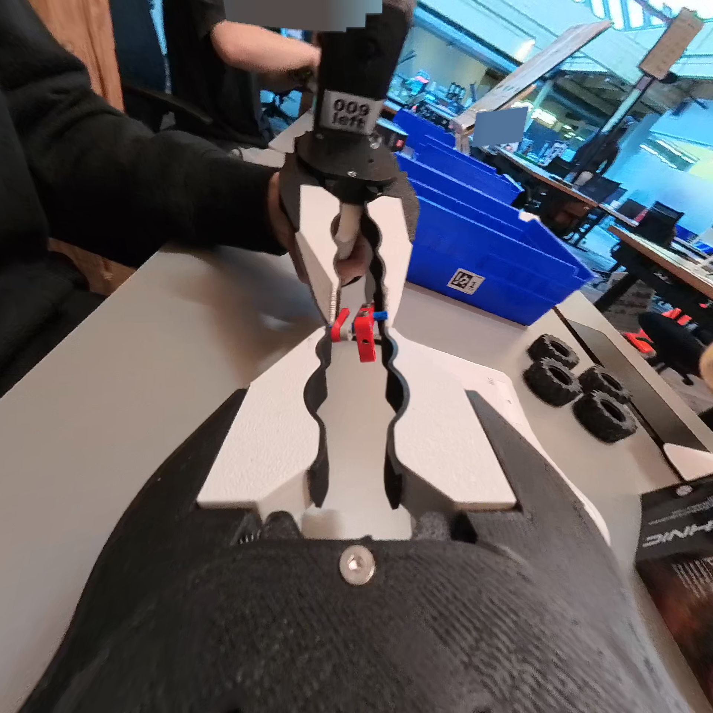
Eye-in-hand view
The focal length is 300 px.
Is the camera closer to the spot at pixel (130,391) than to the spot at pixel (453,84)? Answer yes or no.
yes
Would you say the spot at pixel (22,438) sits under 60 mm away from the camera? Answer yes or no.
no
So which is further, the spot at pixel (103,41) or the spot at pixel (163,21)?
spot at pixel (163,21)
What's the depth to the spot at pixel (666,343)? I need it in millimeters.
1732
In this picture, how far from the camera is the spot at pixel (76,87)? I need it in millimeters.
253
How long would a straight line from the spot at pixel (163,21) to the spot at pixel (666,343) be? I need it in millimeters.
2636
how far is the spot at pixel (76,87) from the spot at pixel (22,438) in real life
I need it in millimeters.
297
